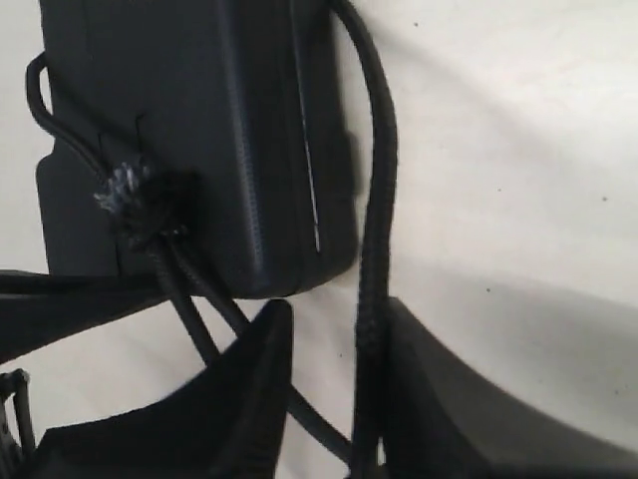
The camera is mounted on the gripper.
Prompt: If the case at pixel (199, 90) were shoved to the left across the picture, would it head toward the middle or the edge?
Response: The edge

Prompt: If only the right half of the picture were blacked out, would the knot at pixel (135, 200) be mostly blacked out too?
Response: No

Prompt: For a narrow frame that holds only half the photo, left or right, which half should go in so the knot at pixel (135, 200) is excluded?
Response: Right

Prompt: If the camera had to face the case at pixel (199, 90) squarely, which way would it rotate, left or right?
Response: Left

